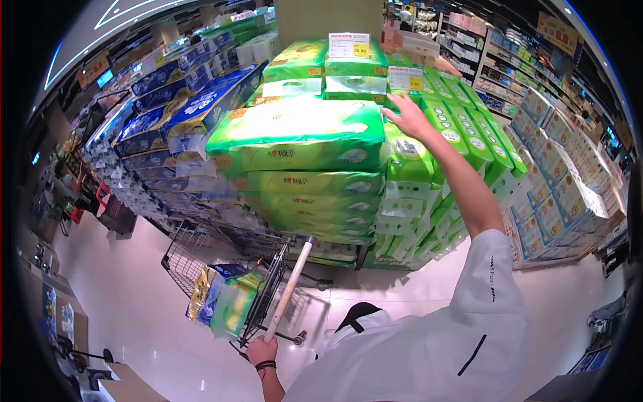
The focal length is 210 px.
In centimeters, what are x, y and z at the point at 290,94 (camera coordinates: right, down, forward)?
(-13.6, -41.3, 64.7)

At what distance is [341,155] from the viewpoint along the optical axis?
54.0 cm

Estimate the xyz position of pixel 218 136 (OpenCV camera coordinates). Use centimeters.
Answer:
(-34.5, -23.0, 54.5)

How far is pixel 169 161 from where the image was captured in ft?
2.18

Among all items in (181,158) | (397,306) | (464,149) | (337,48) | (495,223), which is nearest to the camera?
(495,223)

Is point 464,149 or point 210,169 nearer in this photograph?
point 464,149

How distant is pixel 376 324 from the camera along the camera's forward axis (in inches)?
22.05

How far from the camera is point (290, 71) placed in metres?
0.60

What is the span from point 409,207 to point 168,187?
1.18 metres

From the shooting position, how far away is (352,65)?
57.3 centimetres

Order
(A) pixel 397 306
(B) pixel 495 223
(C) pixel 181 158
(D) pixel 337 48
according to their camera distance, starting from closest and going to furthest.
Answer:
(B) pixel 495 223, (D) pixel 337 48, (C) pixel 181 158, (A) pixel 397 306

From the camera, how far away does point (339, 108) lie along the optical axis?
1.907ft

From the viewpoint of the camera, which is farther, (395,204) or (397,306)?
(397,306)

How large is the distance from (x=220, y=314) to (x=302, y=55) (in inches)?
39.49

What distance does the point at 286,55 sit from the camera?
665 mm

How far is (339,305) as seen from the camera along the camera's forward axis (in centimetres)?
146.0

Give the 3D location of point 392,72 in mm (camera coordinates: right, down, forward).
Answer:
(254, -544, 656)

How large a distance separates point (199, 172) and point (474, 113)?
1.12 m

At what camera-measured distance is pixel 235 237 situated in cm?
150.4

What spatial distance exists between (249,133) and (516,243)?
2265 millimetres

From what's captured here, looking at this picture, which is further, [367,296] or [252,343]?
[367,296]

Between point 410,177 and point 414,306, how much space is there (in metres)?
1.25

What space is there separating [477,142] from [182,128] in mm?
995
